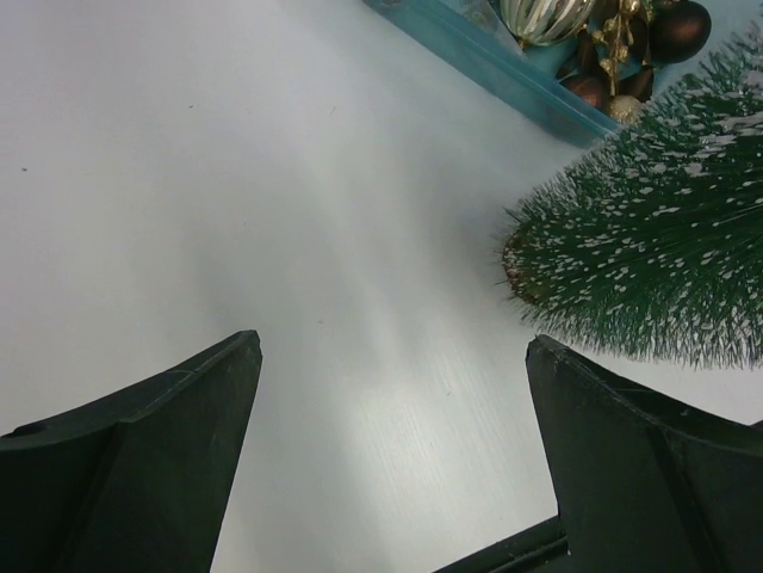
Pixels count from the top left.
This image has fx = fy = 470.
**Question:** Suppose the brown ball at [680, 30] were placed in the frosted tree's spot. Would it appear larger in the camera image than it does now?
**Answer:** yes

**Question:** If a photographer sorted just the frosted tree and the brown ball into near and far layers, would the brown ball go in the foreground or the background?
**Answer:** the background

